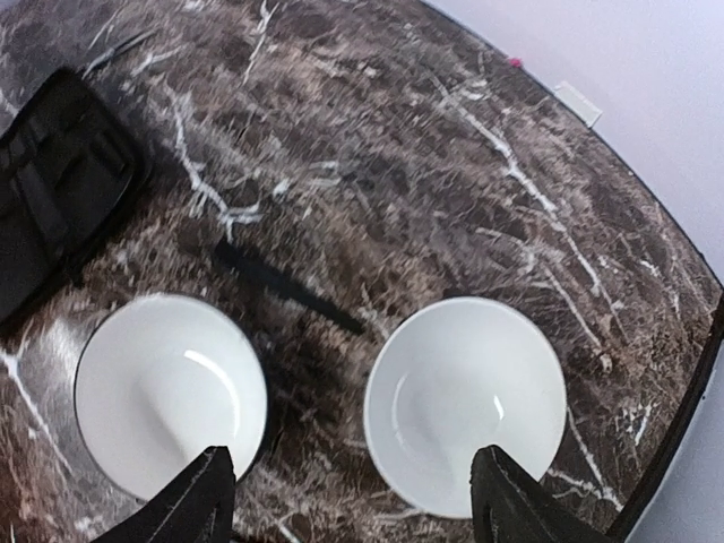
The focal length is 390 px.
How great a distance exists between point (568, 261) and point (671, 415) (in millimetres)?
184

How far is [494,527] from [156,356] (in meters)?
0.202

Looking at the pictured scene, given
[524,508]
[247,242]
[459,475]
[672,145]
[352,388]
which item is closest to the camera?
[524,508]

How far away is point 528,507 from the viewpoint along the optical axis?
61 millimetres

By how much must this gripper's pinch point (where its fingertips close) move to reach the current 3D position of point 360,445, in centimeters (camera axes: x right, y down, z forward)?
(0.5, 6.0, 14.1)

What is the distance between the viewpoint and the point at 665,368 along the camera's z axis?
0.897 ft

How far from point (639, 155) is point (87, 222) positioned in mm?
571

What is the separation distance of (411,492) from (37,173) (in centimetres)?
39.0

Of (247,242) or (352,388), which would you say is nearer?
(352,388)

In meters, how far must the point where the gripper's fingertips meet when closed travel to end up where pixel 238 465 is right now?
0.111

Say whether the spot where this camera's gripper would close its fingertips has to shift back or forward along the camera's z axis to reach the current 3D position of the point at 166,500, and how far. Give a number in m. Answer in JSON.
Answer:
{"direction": "back", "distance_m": 0.029}

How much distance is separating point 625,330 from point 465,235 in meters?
0.173

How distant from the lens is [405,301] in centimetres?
27.3

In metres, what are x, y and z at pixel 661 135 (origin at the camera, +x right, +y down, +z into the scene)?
(0.350, -0.155, 0.323)

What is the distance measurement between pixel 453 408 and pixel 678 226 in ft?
1.175

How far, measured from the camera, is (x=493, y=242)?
298 millimetres

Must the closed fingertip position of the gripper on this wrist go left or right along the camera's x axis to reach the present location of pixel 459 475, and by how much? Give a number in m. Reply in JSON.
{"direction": "right", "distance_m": 0.065}

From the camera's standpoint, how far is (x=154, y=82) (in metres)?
0.330

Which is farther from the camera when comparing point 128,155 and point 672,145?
point 672,145

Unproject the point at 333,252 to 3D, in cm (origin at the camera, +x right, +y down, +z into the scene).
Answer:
(-1.3, -1.4, 28.1)

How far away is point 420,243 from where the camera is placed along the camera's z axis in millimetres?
291

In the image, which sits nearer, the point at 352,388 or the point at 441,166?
the point at 352,388

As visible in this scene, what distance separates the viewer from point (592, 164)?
34.7cm

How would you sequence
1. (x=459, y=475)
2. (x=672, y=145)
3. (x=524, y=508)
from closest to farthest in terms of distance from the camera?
(x=524, y=508), (x=459, y=475), (x=672, y=145)

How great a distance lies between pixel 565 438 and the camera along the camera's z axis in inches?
9.67

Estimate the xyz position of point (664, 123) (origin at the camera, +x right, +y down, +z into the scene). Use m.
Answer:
(0.346, -0.164, 0.310)

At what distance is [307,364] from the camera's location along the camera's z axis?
250 millimetres
